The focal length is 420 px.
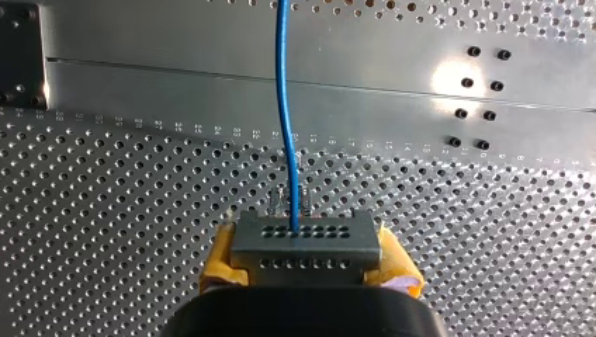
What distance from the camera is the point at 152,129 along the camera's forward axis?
1.427 feet

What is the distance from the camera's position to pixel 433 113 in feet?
1.423

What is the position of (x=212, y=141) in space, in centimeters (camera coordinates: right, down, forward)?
(-9.0, -4.1, 44.0)

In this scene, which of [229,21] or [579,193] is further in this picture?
[579,193]

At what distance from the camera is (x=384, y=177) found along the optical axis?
454 millimetres

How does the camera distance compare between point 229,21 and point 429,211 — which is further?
point 429,211

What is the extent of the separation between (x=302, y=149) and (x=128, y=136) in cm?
18.0

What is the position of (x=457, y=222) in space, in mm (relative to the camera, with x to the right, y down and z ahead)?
(175, 47, 471)

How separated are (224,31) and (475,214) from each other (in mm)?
328

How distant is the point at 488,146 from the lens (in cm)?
44.0

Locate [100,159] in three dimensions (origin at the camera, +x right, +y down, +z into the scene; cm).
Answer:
(-20.9, -2.2, 44.7)

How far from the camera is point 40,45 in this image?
40.6cm

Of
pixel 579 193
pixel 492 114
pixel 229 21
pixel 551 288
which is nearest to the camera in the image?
pixel 229 21

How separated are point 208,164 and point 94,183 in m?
0.123

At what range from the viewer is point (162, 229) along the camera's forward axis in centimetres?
46.9

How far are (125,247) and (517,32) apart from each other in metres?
0.467

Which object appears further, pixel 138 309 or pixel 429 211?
pixel 138 309

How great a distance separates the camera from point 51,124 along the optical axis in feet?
1.417

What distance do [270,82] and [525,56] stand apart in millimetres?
252

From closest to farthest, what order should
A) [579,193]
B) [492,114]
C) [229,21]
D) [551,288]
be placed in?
[229,21] → [492,114] → [579,193] → [551,288]

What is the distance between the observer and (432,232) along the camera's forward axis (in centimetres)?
47.4

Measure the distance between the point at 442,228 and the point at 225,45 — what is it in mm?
302

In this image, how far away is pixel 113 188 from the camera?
0.457 meters
